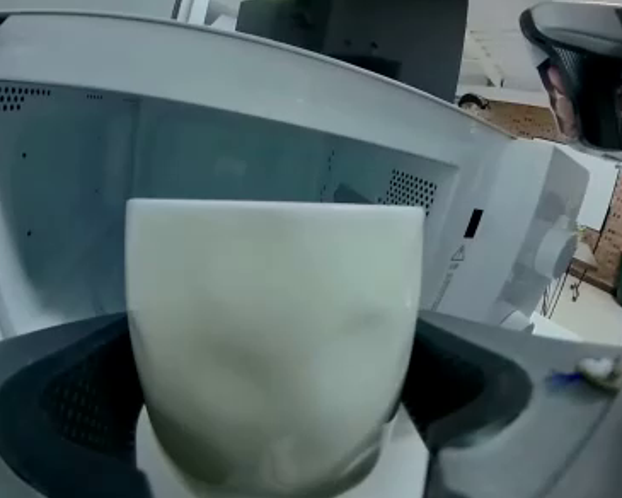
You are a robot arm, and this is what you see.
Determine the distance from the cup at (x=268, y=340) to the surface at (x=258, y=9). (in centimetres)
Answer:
About 160.7 cm
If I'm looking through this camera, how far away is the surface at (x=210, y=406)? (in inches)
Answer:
About 2.9 in
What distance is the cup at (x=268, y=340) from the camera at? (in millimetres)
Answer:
About 69 mm
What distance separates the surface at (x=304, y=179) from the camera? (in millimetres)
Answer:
About 410 mm
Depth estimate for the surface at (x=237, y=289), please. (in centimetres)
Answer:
About 6.5 cm
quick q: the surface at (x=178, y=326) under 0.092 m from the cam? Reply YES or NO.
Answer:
YES
